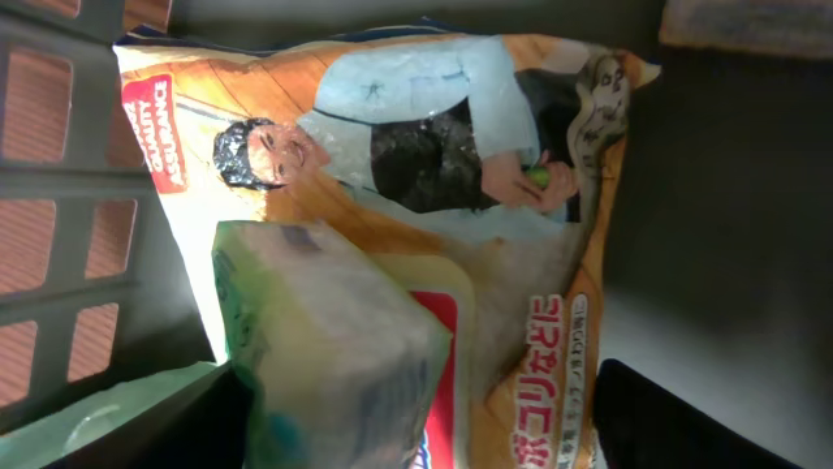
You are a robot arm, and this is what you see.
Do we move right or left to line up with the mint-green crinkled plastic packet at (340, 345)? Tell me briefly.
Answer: Left, that's it.
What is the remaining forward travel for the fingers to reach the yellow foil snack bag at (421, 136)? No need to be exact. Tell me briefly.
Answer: Approximately 0.02 m.
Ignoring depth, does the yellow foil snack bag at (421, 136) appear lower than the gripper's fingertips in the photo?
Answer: No.
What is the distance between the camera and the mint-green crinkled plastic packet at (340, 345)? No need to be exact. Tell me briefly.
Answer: Looks like 0.07 m.
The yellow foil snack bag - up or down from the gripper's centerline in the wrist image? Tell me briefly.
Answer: Move up in the image.
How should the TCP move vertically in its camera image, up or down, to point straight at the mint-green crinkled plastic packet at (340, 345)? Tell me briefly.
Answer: Up, toward the mint-green crinkled plastic packet at (340, 345).
